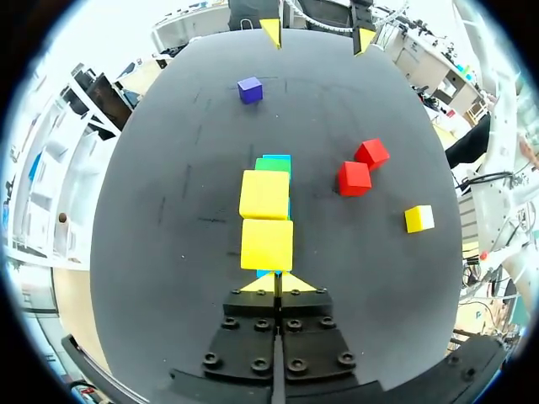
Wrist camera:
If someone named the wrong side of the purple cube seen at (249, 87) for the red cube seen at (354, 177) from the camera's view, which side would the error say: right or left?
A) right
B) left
B)
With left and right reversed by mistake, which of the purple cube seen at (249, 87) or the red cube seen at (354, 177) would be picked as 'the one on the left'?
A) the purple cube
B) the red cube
B)
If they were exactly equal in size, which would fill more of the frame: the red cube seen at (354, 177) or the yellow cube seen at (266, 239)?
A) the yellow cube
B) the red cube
A)
